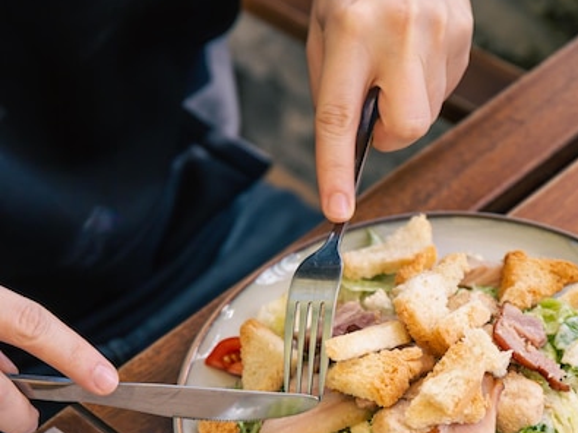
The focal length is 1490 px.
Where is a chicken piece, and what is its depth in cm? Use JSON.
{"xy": [308, 426], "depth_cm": 71.4}
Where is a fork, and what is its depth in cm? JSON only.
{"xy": [319, 285], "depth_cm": 74.6}
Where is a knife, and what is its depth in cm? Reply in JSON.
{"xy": [169, 398], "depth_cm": 69.9}
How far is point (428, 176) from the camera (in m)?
0.894
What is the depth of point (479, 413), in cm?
68.5
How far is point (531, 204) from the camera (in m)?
0.862
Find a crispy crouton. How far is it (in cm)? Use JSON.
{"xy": [429, 300], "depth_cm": 72.8}
